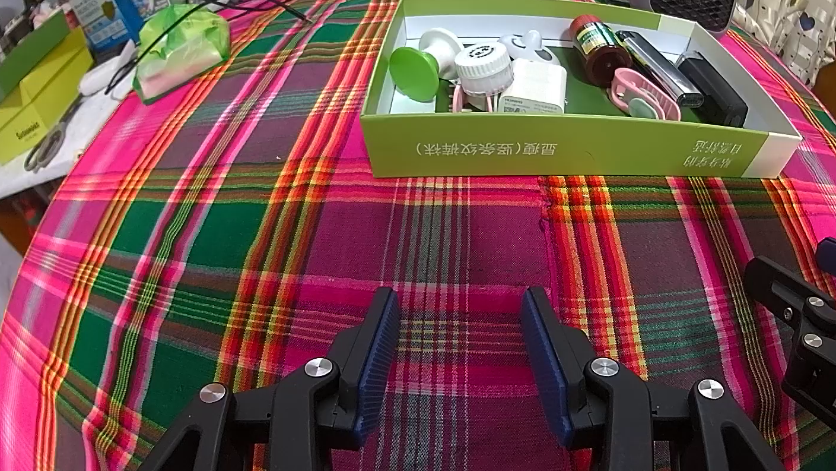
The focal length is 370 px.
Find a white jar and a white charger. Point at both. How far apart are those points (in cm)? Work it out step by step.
White jar: pixel (484, 68), depth ≈ 16.1 cm
White charger: pixel (536, 88), depth ≈ 17.3 cm
Offset across the image ≈ 2.8 cm
Depth offset = 17.3 − 16.1 = 1.2 cm
Total distance = √(offset across the image² + depth offset²) = √(2.8² + 1.2²) = 3.0 cm
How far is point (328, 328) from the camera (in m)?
0.120
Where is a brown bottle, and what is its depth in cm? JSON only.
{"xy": [598, 47], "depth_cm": 19.3}
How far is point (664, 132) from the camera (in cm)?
14.0
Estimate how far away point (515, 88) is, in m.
0.173
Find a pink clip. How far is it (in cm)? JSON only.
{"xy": [643, 94], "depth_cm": 17.8}
